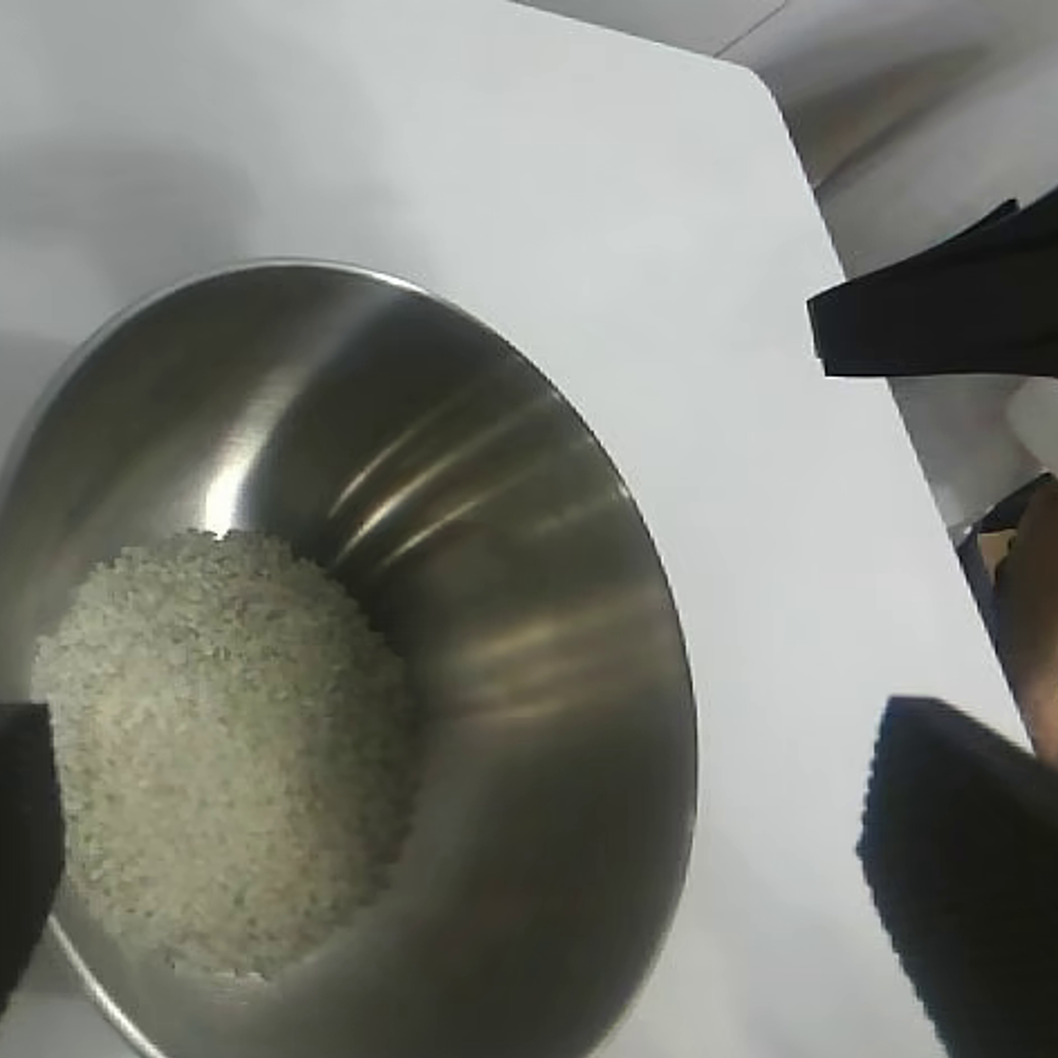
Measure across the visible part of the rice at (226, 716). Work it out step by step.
Actual size ≈ 13.6 cm
Endpoints: (192, 531), (274, 972)
Size in pixels = √((274 − 192)² + (972 − 531)²) = 449 px
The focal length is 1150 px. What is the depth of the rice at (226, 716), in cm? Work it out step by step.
Distance = focal length × actual size / size in pixels = 1150 × 13.6 / 449 = 34.8 cm
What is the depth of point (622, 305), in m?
0.607
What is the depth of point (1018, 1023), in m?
0.096
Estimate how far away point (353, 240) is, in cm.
48.8
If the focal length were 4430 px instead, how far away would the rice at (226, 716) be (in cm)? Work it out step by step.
Distance = focal length × actual size / size in pixels = 4430 × 13.6 / 449 = 134.2 cm
